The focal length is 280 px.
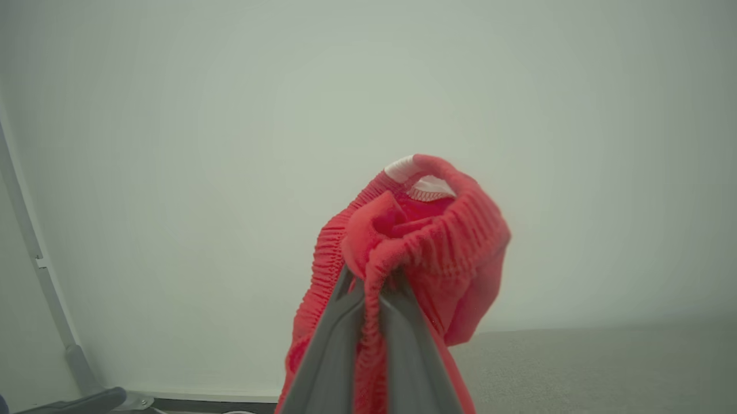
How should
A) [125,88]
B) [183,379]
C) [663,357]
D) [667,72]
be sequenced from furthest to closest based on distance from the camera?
[183,379]
[125,88]
[667,72]
[663,357]

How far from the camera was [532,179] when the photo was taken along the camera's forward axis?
58.3 centimetres

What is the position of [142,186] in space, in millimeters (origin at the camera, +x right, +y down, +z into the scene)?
(-536, -101, 663)

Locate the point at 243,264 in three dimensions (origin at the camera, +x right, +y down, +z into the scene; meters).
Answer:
(-0.306, 0.086, 0.696)

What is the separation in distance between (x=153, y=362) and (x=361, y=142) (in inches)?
33.79

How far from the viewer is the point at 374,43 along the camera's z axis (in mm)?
539

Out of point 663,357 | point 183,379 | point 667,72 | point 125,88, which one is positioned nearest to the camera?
point 663,357

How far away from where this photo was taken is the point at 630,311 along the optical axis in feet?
2.107

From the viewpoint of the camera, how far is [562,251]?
24.38 inches

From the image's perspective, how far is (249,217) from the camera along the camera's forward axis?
2.170ft

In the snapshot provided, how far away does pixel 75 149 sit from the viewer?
25.66 inches

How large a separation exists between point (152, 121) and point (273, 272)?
0.435 metres

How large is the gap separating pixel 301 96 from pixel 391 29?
0.214m

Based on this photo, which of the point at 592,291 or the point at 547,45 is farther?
the point at 592,291

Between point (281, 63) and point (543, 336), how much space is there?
717mm

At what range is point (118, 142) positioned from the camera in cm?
64.1

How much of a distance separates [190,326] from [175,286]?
12.1 cm

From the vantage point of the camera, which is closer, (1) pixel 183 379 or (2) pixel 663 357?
(2) pixel 663 357

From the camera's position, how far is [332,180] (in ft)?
2.042

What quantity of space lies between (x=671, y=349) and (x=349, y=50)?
729 millimetres

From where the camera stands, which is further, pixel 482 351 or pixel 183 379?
pixel 183 379

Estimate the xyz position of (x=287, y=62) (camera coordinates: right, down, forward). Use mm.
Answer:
(-162, -334, 565)

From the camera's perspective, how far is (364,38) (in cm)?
53.8
